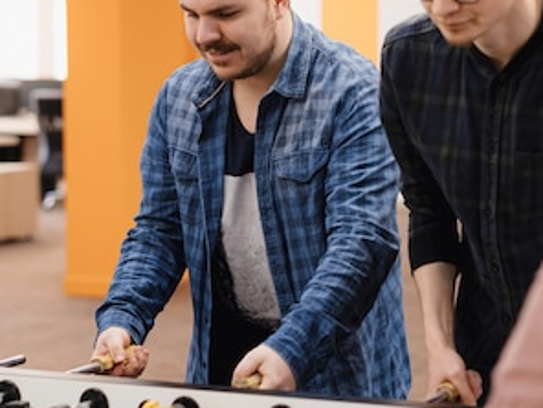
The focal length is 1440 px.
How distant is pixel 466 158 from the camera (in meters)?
2.55

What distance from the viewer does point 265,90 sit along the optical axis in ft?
9.57

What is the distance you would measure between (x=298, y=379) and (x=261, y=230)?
42 centimetres

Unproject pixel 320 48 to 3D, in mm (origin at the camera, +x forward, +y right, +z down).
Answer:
(2911, 98, -313)

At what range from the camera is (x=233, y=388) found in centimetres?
225

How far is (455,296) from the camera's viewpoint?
2782mm

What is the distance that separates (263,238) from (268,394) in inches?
28.0

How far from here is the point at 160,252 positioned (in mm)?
2985

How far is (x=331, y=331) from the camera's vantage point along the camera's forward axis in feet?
8.39

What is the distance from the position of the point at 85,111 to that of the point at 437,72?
616 centimetres

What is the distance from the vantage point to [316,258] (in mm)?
2817

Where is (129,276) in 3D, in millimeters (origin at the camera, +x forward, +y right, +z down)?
(2890, -286, 146)

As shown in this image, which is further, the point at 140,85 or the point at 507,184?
the point at 140,85

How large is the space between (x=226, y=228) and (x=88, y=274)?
19.4 ft

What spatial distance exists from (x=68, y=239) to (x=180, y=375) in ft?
7.46

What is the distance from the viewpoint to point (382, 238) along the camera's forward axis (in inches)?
106

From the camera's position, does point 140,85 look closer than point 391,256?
No

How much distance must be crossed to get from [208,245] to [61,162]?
420 inches

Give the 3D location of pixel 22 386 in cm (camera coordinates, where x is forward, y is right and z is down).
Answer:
(237, -41, 30)

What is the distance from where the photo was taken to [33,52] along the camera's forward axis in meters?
19.5

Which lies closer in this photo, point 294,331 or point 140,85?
point 294,331
